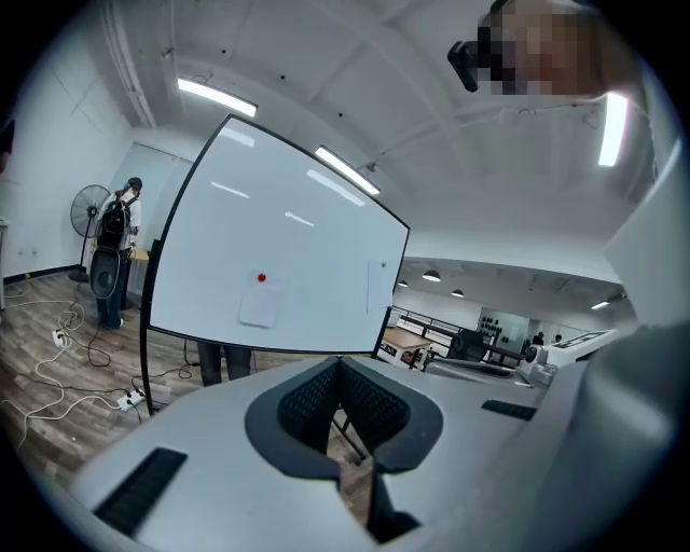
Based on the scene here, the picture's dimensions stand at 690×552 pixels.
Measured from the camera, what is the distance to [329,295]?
0.752 metres

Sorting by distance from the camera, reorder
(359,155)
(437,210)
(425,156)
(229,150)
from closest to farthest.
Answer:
(229,150)
(425,156)
(359,155)
(437,210)

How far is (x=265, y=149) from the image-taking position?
0.510m

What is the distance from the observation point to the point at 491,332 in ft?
18.289

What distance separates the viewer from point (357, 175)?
85.80 inches

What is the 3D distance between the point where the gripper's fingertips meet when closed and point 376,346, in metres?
0.990

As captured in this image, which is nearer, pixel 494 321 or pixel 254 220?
pixel 254 220

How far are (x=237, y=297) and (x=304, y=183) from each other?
0.525 metres

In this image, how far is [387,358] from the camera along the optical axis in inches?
115.44

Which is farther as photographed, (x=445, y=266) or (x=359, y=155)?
(x=445, y=266)

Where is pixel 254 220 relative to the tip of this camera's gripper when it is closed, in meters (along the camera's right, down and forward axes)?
(-0.338, -0.257, 0.427)

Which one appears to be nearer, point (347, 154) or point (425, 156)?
point (425, 156)

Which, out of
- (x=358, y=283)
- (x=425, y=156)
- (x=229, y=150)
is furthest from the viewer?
(x=425, y=156)

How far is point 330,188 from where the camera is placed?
69.1 cm

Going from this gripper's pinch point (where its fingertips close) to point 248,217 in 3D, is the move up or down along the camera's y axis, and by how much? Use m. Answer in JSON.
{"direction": "up", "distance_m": 0.266}

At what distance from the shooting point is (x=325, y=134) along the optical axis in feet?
7.859

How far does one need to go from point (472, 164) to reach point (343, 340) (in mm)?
3362

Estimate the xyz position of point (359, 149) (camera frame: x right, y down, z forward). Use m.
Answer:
(0.277, -2.380, 2.600)

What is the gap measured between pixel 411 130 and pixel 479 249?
2.385 m

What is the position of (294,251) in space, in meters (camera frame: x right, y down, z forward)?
(-0.202, -0.097, 0.639)

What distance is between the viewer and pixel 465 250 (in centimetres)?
273.5

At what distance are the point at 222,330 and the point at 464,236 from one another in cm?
380.0

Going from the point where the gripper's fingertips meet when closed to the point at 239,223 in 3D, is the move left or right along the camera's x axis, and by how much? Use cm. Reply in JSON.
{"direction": "left", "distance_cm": 38.2}

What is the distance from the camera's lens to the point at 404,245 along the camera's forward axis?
1.034m

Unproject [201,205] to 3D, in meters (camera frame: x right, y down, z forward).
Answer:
(-0.490, -0.241, 0.422)

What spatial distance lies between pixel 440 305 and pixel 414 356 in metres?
3.578

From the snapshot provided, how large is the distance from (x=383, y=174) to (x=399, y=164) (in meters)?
0.461
